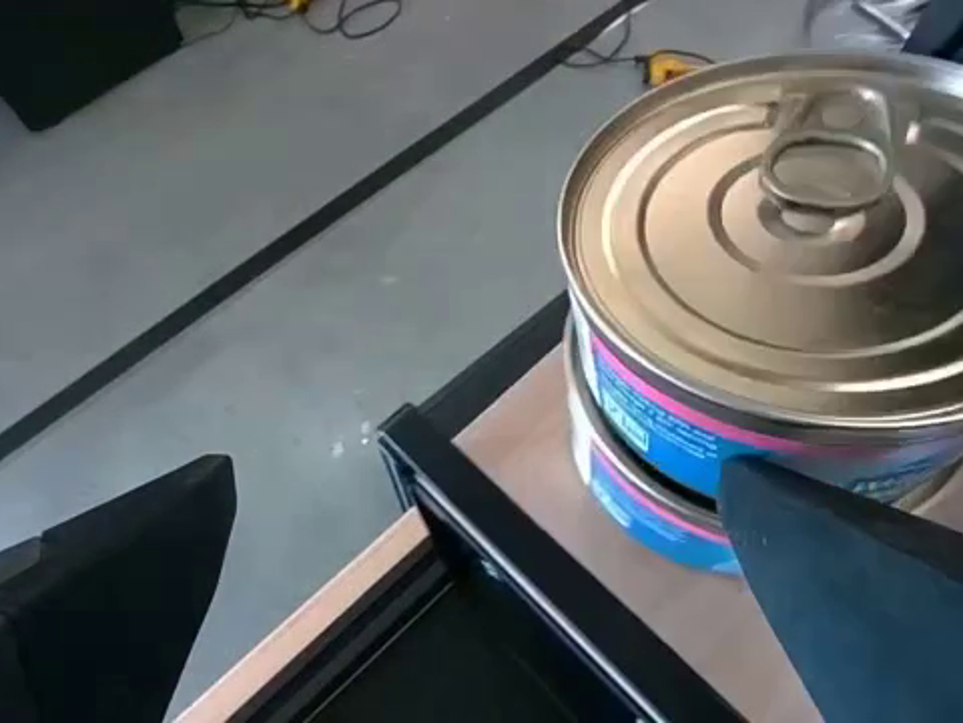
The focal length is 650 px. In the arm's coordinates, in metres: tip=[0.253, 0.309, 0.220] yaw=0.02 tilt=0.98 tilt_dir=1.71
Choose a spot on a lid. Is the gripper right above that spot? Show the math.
Lid: pixel (811, 209)
Spot straight below the gripper: (503, 566)
Offset right in the picture ≈ 0.063 m
Offset up in the picture ≈ 0.043 m
Picture right, in the arm's axes = (cos(yaw), sin(yaw)) = (cos(0.02), sin(0.02)) = (1.000, 0.020)
Picture up, in the arm's axes = (-sin(yaw), cos(yaw)) = (-0.020, 1.000)
Move = offset right × picture right + offset up × picture up = 0.063 × (1.000, 0.020) + 0.043 × (-0.020, 1.000) = (0.062, 0.044) m
Goal = tip + move = (0.253, 0.309) + (0.062, 0.044) = (0.315, 0.353) m
Length of the move = √(0.062² + 0.044²) = 0.076 m
Lined up (within 0.02 m)? 0.076 ≥ 0.02, so no
